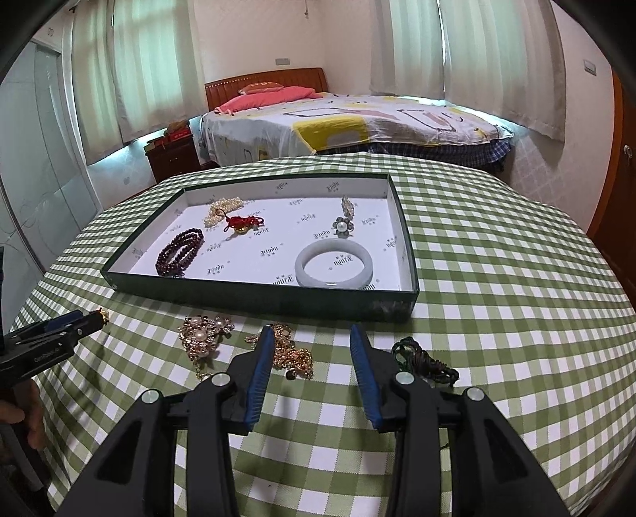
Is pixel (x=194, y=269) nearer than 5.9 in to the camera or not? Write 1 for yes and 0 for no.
0
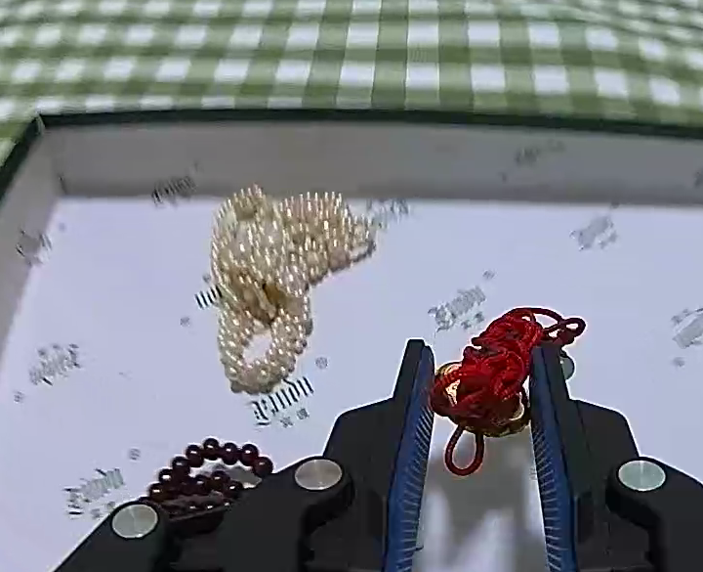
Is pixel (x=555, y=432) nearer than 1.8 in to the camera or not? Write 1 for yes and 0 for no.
0
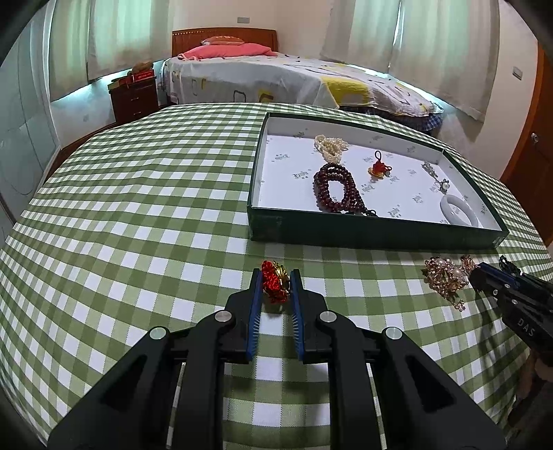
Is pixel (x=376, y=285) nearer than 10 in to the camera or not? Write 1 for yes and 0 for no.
1
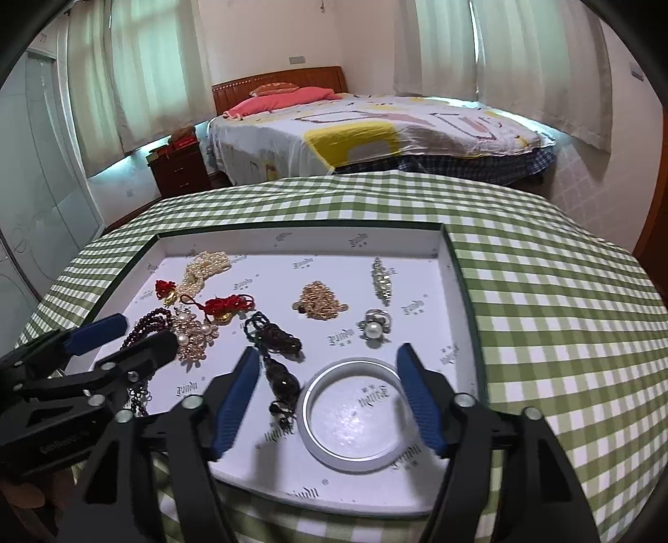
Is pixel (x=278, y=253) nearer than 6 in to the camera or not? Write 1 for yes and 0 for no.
0
